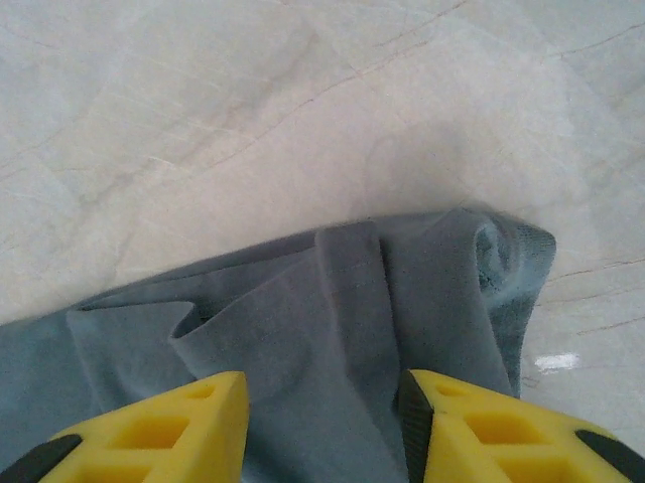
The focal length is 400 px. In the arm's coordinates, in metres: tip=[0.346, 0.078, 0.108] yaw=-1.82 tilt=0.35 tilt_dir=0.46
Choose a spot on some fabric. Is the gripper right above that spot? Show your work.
Fabric: at (393, 312)
Spot straight below the gripper: (353, 320)
Gap right in the image ≈ 0.013 m
Gap up in the image ≈ 0.002 m
Image right, in the arm's axes = (cos(yaw), sin(yaw)) = (cos(-1.82), sin(-1.82)) = (-0.247, -0.969)
Image up, in the arm's axes = (-sin(yaw), cos(yaw)) = (0.969, -0.247)
Move = gap right · image right + gap up · image up = 0.013 · (-0.247, -0.969) + 0.002 · (0.969, -0.247) = (-0.001, -0.013) m
Target = tip + move = (0.346, 0.078) + (-0.001, -0.013) = (0.345, 0.065) m
Distance to move = √((-0.001)² + (-0.013)²) = 0.013 m
Lined up (within 0.02 m)? 0.013 < 0.02, so yes
